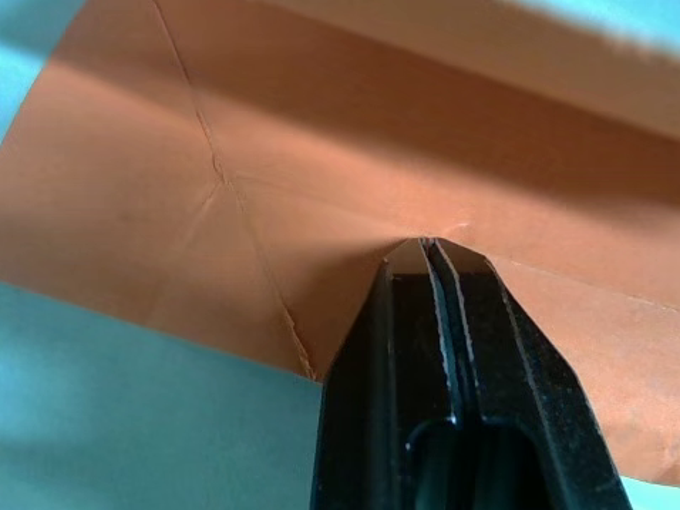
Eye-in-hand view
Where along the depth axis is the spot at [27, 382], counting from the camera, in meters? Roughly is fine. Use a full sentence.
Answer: The estimated depth of the spot at [27, 382] from the camera is 0.09 meters.
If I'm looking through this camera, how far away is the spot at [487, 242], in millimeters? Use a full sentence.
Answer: The z-distance from the camera to the spot at [487, 242] is 102 millimeters.
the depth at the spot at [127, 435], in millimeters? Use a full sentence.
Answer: The camera sees the spot at [127, 435] at a depth of 93 millimeters.
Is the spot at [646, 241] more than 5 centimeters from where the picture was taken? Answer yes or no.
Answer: Yes
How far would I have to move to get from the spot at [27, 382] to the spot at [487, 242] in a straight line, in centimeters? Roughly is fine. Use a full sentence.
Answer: Measured point to point, the spot at [27, 382] and the spot at [487, 242] are 8 centimeters apart.
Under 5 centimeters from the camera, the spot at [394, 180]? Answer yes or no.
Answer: No
